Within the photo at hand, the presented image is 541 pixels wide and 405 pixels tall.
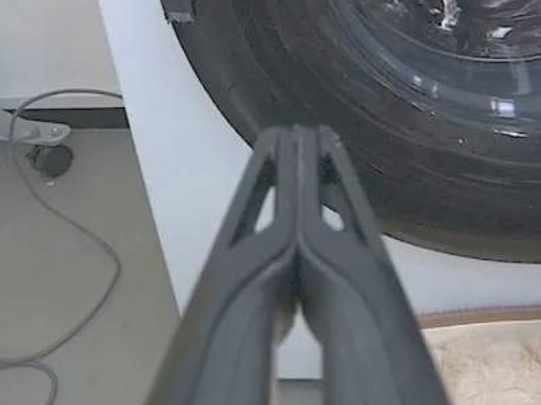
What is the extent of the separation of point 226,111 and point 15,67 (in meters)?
0.848

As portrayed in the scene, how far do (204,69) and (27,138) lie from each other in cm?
80.2

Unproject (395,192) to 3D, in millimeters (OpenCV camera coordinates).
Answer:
(91, -7, 484)

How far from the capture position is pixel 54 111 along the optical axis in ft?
3.970

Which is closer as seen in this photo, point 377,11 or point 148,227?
point 377,11

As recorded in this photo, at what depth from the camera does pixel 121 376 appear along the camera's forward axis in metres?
0.781

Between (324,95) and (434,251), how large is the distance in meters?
0.152

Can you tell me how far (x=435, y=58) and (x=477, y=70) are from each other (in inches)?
1.33

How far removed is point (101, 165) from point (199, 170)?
63.2 centimetres

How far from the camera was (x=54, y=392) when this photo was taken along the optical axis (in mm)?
779

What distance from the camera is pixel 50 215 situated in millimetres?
1038

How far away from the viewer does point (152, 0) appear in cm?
44.7

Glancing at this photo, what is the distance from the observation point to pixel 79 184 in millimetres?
1098

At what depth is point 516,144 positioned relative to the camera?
0.474 m

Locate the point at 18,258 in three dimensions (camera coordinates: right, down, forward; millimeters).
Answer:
(-356, 76, 971)

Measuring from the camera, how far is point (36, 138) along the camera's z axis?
114.6 cm

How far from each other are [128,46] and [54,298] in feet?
1.690

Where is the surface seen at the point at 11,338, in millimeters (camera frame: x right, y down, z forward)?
(-315, 163, 851)

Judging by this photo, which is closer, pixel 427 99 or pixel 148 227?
pixel 427 99

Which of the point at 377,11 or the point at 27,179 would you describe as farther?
the point at 27,179

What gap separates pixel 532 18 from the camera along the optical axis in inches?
18.02
